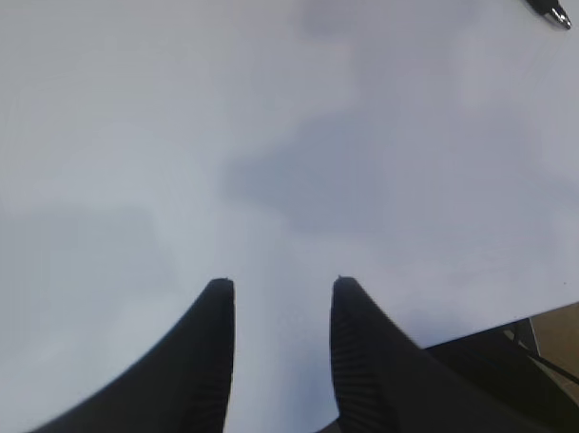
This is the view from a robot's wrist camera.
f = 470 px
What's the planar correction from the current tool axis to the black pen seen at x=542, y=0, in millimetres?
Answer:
Right: 150 millimetres and up: 77 millimetres.
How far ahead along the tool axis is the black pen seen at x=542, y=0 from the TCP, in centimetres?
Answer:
19.2 centimetres.
